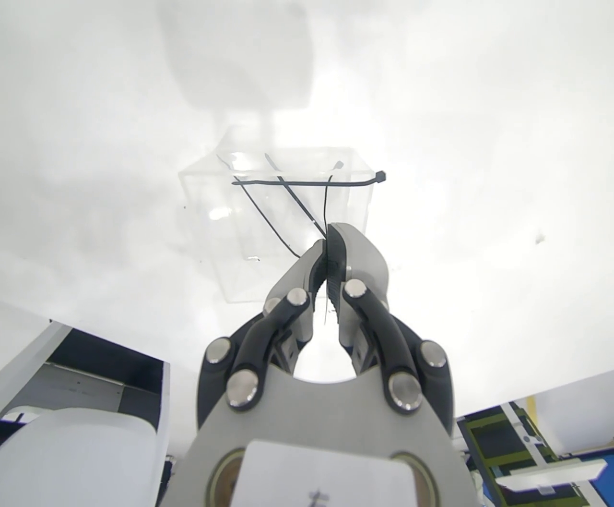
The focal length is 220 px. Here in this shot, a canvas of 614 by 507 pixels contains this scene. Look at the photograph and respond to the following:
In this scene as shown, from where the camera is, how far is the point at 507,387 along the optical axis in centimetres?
40.4

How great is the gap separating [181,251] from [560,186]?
12.04 inches

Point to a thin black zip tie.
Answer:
(325, 212)

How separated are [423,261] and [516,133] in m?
0.115

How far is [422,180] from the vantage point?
0.156 metres

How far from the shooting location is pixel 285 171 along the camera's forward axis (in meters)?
0.143

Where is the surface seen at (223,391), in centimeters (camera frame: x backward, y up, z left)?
(-6.1, -4.4, 2.9)

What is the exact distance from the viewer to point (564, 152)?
0.154 m

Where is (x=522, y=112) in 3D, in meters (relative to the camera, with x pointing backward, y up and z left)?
(-0.136, 0.079, -0.125)

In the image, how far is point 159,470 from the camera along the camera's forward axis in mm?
286

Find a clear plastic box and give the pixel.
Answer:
(212,224)

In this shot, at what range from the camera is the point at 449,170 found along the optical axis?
0.153 m

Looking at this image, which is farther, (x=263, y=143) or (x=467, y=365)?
(x=467, y=365)

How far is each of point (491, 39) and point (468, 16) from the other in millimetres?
18

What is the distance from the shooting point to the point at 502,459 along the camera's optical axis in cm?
189.1

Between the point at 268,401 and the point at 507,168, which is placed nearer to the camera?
the point at 268,401

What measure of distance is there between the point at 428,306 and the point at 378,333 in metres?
0.203

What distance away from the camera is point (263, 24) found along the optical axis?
0.337 feet

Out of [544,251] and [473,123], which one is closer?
[473,123]
